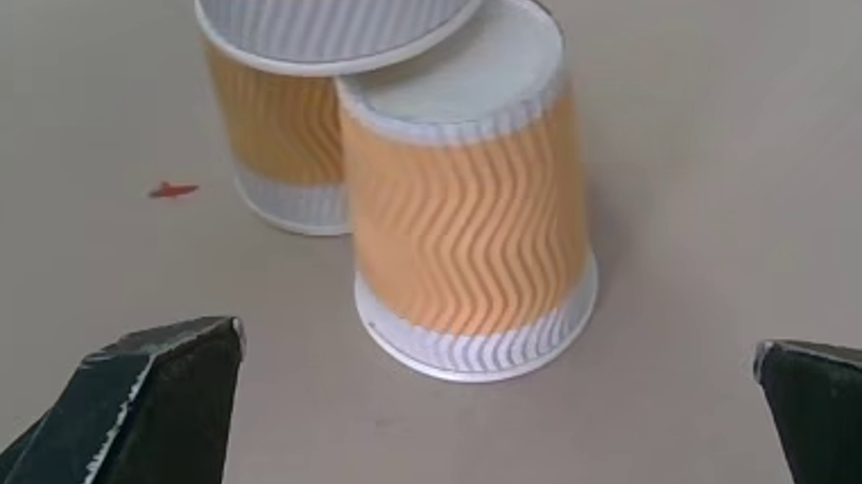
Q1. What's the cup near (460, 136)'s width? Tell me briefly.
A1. 5.9 centimetres wide.

